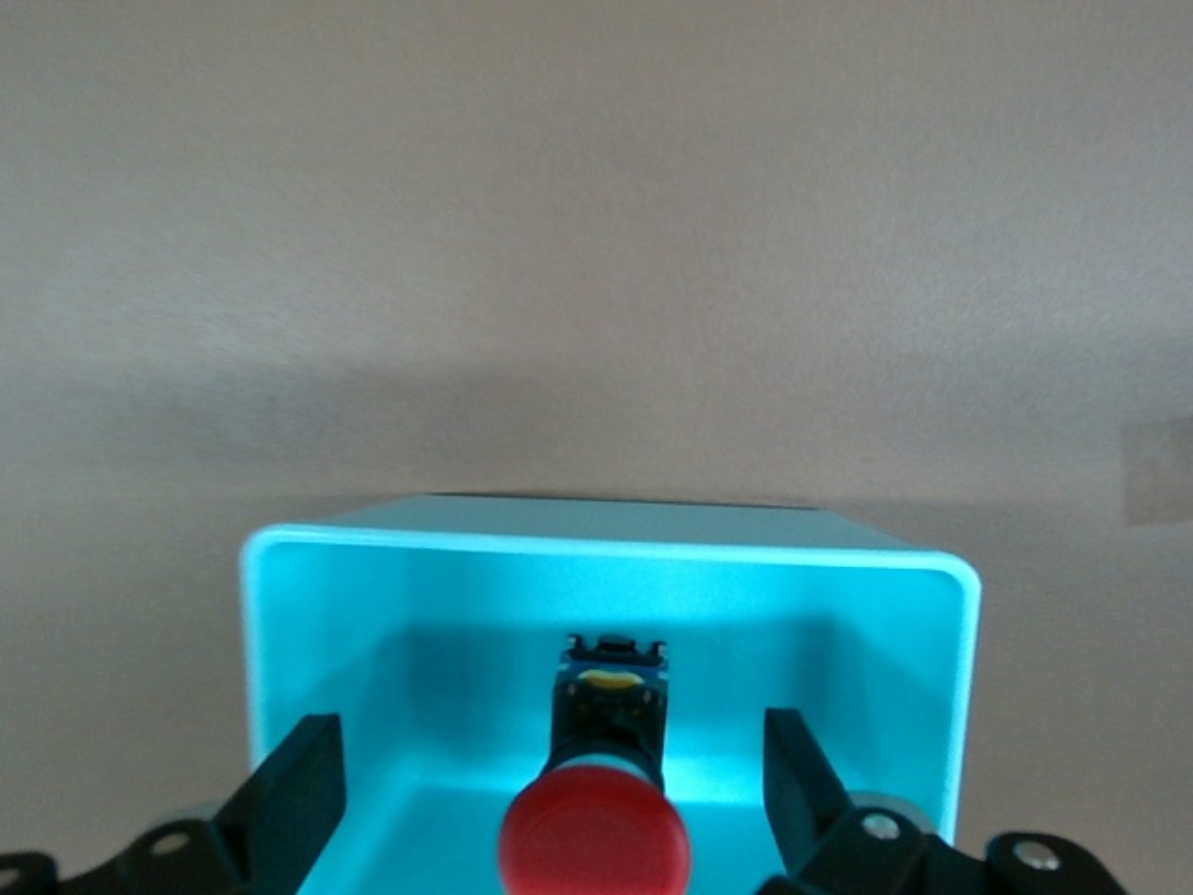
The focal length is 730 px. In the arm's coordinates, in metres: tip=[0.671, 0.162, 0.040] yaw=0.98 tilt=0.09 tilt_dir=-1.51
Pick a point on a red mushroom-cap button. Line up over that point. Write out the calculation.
Red mushroom-cap button: pixel (593, 841)
Where the gripper would land: (556, 728)
Offset right in the picture ≈ 0.011 m
Offset up in the picture ≈ -0.006 m
Picture right, in the arm's axes = (cos(yaw), sin(yaw)) = (cos(0.98), sin(0.98)) = (0.557, 0.830)
Picture up, in the arm's axes = (-sin(yaw), cos(yaw)) = (-0.830, 0.557)
Move = offset right × picture right + offset up × picture up = 0.011 × (0.557, 0.830) + (-0.006) × (-0.830, 0.557) = (0.011, 0.006) m
Goal = tip + move = (0.671, 0.162) + (0.011, 0.006) = (0.682, 0.168) m
Distance to move = √(0.011² + 0.006²) = 0.013 m
Lined up before moving (within 0.02 m)? 0.013 < 0.02, so yes
